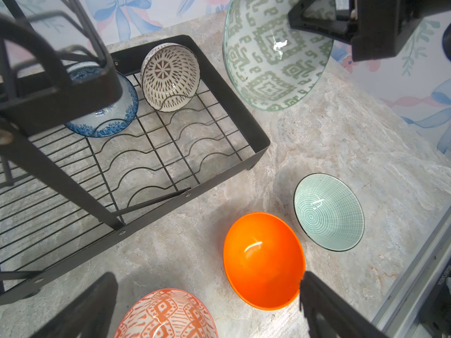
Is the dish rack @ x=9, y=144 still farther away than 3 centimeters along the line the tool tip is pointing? nope
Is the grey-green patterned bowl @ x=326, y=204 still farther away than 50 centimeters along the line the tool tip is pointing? nope
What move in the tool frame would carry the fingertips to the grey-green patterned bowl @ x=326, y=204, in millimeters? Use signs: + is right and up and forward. [211, -108, 209]
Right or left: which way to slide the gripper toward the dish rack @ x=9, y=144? left
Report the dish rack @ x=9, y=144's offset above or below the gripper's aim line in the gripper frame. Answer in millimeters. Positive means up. 61
